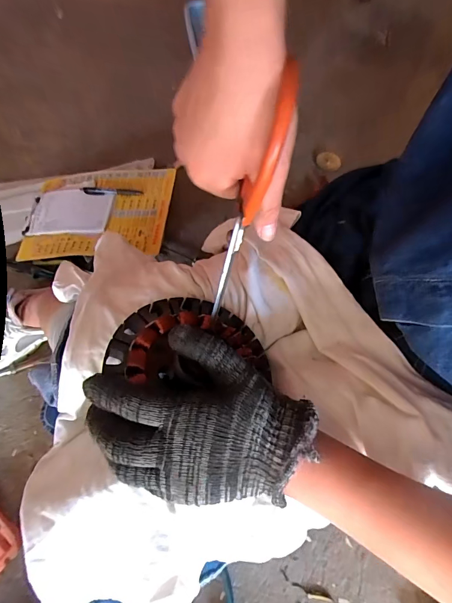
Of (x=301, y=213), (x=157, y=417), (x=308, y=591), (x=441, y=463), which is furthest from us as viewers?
(x=308, y=591)

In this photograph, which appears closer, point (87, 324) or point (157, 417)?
point (157, 417)

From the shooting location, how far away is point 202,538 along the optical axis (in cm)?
26.2

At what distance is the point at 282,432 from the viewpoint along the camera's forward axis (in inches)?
9.54

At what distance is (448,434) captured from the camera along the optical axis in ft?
0.953

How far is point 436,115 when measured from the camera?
0.697 ft

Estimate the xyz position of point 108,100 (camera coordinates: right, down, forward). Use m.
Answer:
(-0.311, -0.532, 0.930)

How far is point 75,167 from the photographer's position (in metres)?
0.902

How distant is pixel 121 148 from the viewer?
90.7cm

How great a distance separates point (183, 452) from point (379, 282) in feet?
0.574

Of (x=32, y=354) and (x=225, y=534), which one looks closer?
(x=225, y=534)

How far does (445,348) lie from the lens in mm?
211

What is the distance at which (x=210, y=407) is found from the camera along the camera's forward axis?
23.0 cm

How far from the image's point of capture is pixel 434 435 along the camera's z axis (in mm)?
288

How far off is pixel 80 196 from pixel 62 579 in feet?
2.115

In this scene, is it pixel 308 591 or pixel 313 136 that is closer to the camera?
pixel 308 591

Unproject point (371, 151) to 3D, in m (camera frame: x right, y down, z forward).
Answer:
(0.544, -0.560, 1.311)

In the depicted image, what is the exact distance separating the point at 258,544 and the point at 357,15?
146.6 centimetres

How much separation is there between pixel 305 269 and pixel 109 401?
21.7cm

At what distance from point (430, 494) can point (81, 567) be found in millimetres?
256

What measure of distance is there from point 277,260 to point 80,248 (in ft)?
1.514

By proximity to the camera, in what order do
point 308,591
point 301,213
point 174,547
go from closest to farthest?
point 174,547
point 301,213
point 308,591

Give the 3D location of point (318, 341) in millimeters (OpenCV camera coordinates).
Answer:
(91, 40, 348)
